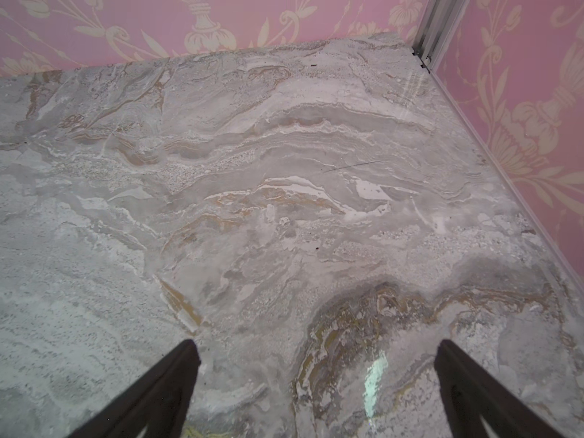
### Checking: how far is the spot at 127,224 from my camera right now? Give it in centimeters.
23.1 cm.

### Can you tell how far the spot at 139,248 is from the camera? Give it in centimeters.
22.1 cm.

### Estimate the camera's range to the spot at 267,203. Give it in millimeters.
235 mm.

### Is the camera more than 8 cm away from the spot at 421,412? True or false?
True.

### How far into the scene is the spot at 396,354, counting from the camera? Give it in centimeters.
17.7 cm.

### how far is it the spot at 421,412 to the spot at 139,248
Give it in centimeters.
24.5 cm.

